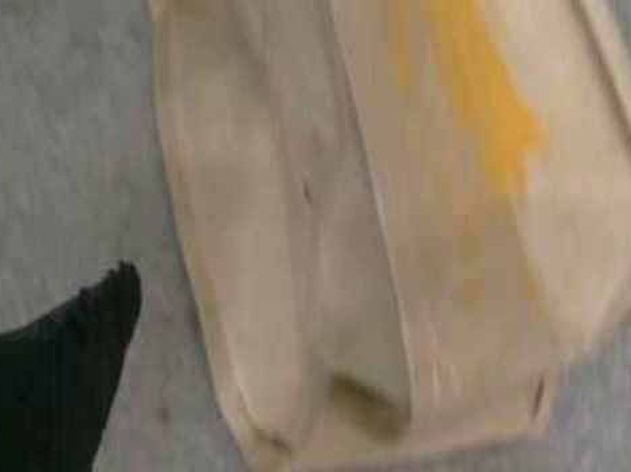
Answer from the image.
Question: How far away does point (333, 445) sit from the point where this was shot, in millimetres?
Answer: 190

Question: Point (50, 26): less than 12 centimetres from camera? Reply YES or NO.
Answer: NO.

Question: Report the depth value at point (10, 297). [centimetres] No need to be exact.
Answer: 19

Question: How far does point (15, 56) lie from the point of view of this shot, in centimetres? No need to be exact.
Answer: 21

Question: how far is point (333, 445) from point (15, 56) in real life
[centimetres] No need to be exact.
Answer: 13

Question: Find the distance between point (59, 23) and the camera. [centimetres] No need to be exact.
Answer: 21

